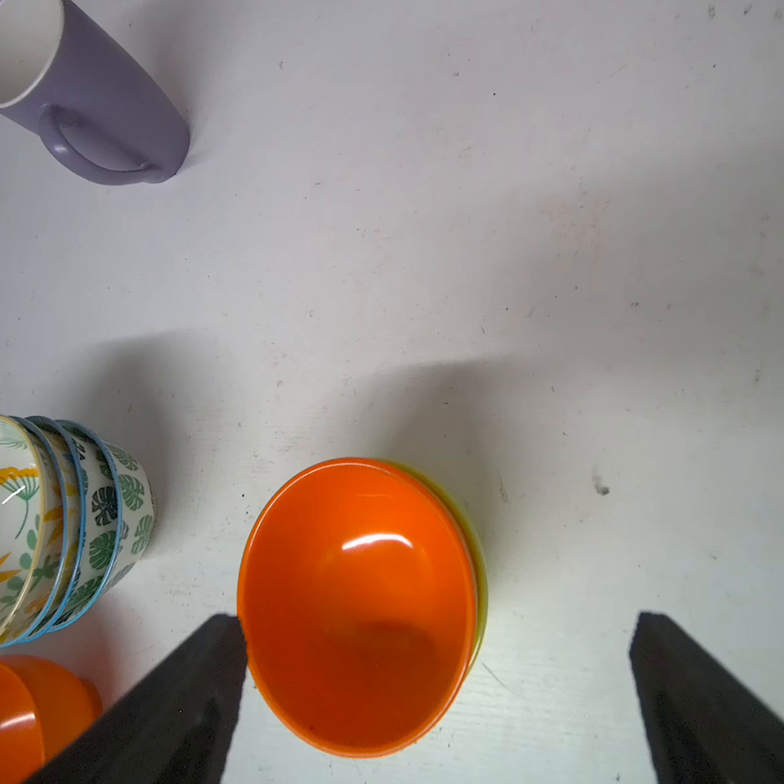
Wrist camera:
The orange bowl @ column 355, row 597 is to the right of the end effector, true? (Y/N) N
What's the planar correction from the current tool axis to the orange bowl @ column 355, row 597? You'd move 4.5 cm to the left and 11.1 cm down.
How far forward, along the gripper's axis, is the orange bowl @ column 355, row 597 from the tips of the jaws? 10.1 cm from the fingertips.
